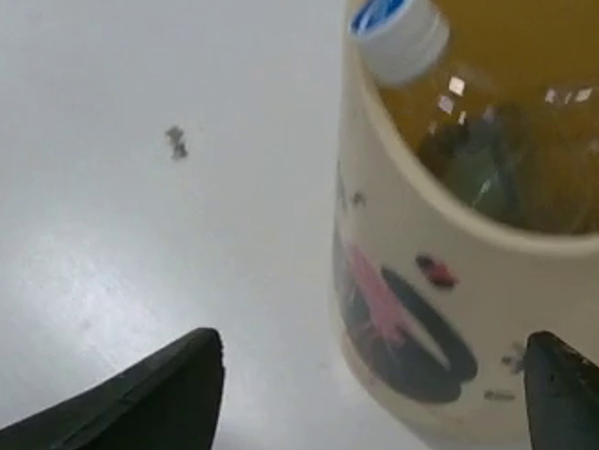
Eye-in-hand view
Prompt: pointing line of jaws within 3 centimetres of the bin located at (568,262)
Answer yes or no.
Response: No

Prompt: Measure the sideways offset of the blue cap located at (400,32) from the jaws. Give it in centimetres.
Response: Right by 0.5 centimetres

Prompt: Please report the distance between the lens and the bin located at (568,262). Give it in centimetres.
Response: 23.2 centimetres

